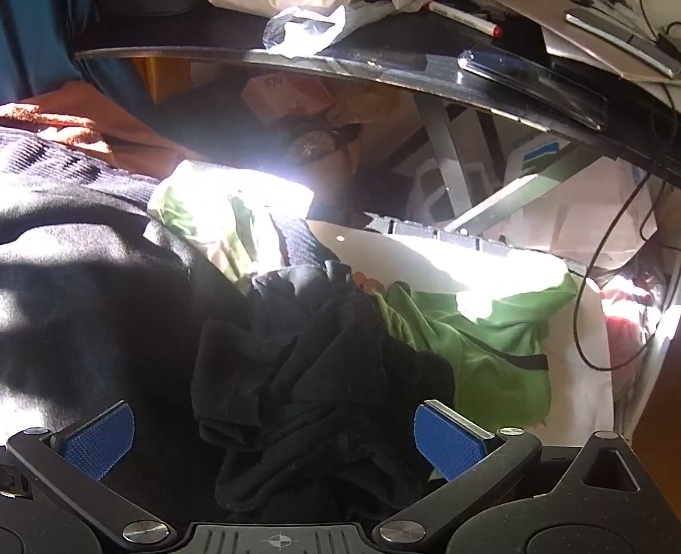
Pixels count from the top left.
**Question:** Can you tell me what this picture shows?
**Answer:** A two-jawed gripper with blue pads is held over a pile of dark and green clothes, with a messy dark desk behind them in bright sunlight.

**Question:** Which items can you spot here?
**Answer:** Clothes, a phone, a red-and-white marker, cables, a dark desk and gripper jaws

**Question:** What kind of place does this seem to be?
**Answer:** A cluttered, sunlit indoor room

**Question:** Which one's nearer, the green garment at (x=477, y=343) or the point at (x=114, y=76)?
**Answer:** Measured from the camera, the closer of the green garment at (x=477, y=343) and the point at (x=114, y=76) is the green garment at (x=477, y=343).

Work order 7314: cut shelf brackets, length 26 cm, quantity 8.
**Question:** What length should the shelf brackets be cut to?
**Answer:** The shelf brackets should be cut to 26 cm.

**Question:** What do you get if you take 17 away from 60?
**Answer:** 43

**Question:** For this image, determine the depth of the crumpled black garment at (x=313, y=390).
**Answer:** The z-distance from the camera to the crumpled black garment at (x=313, y=390) is 277 millimeters.

